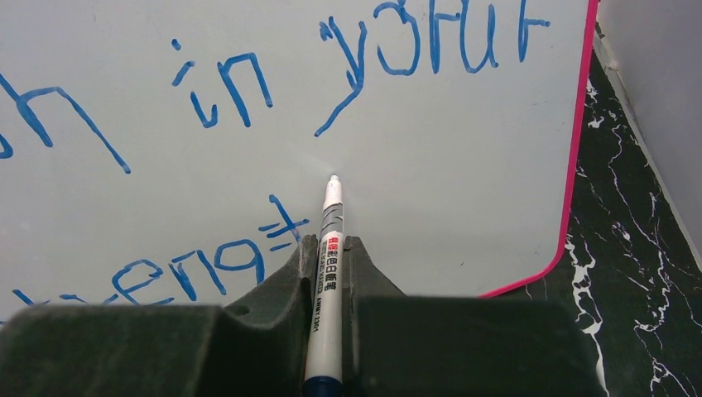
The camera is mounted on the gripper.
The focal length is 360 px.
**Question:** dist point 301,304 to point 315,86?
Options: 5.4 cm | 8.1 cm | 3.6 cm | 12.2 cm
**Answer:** 12.2 cm

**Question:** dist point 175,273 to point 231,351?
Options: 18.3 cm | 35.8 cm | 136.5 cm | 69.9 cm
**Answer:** 18.3 cm

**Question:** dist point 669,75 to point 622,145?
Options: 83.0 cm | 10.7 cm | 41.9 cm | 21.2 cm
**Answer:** 10.7 cm

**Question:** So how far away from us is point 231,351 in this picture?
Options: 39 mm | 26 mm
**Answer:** 39 mm

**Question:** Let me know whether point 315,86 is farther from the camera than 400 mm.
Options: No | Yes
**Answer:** No

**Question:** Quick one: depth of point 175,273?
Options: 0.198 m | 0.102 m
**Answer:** 0.198 m

